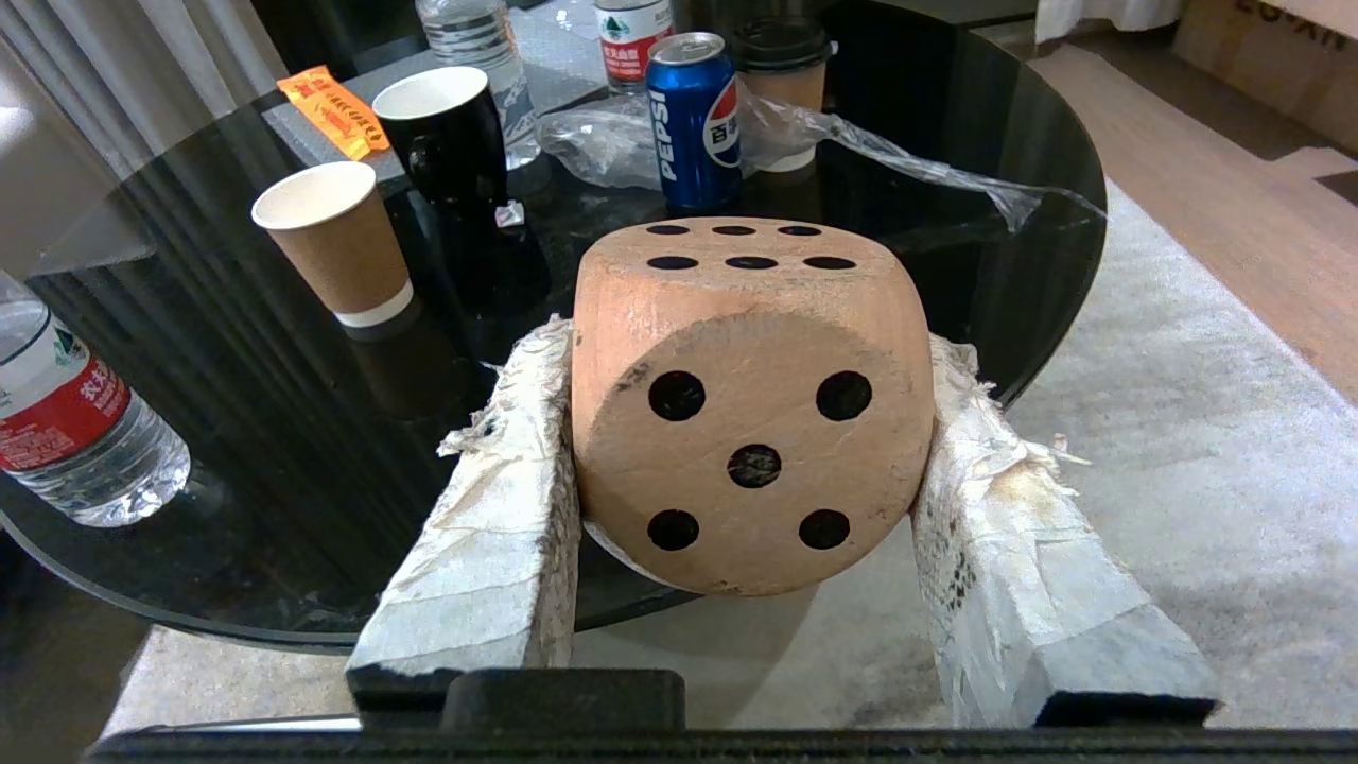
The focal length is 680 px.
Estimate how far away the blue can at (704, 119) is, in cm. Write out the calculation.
True span ≈ 6.2 cm
Opposite edges: (653, 126), (735, 116)
Apparent span = sqrt((735 - 653)^2 + (126 - 116)^2) = 83 px
Depth = focal length * true span / apparent span = 680 * 6.2 / 83 = 50.8 cm
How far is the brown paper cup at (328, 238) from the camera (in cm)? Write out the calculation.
True span ≈ 11.5 cm
Opposite edges: (305, 170), (358, 328)
Apparent span = sqrt((358 - 305)^2 + (328 - 170)^2) = 167 px
Depth = focal length * true span / apparent span = 680 * 11.5 / 167 = 46.8 cm
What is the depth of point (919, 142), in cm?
58.9
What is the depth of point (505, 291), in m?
0.517
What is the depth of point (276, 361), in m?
0.494
